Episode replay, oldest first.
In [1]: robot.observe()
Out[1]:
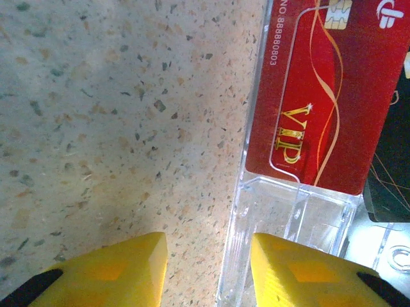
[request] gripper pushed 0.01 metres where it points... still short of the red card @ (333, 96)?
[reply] Yep
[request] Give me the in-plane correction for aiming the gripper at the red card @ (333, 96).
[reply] Right 0.046 metres / up 0.050 metres
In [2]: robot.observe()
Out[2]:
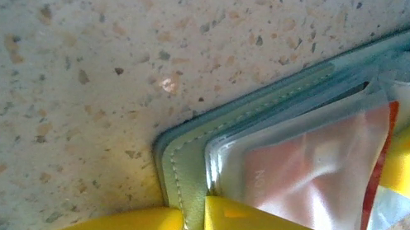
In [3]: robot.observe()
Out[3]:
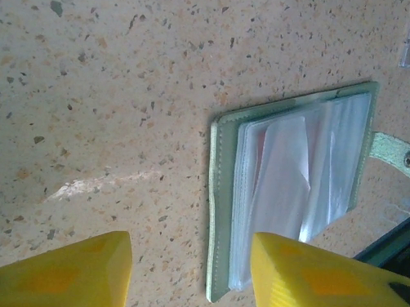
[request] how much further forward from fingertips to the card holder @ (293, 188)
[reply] 0.076 metres
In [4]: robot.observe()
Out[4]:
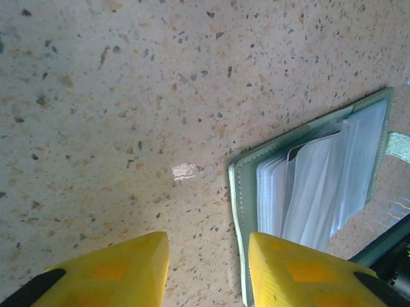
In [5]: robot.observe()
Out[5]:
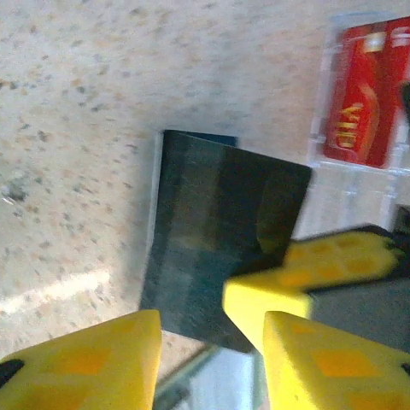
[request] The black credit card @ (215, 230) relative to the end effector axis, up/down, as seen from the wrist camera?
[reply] Up 0.004 metres
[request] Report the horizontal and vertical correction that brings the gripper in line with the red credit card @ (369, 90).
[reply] Right 0.099 metres / up 0.042 metres
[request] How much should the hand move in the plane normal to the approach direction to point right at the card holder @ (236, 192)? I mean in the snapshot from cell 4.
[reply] Right 0.013 metres / up 0.003 metres
